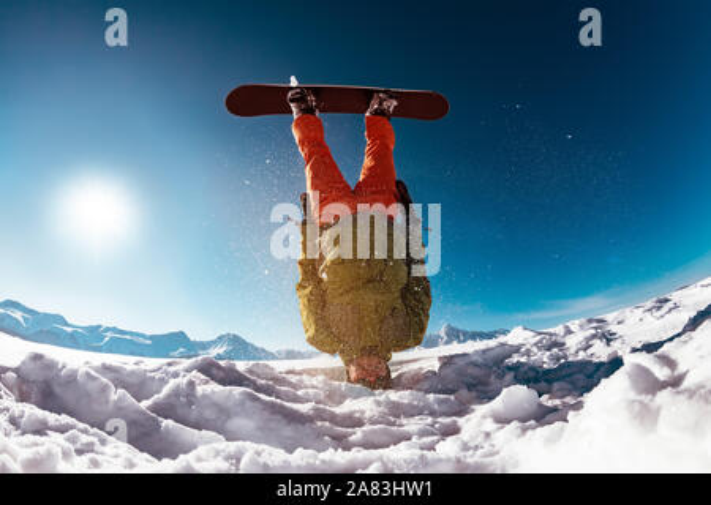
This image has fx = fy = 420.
What's the distance between the snowboard at [334, 100] and the snowboarder at [354, 283]?
=> 1.48 m
Edge to edge, how wide is the snowboarder at [354, 283]?
=> 0.53 m
What would a ruler say the snowboarder at [354, 283] is, lengthwise?
=> 1.49 m
Please tell me whether the orange snow pant at [334, 177] or the olive green jacket at [359, 295] is farther from the camera.
=> the orange snow pant
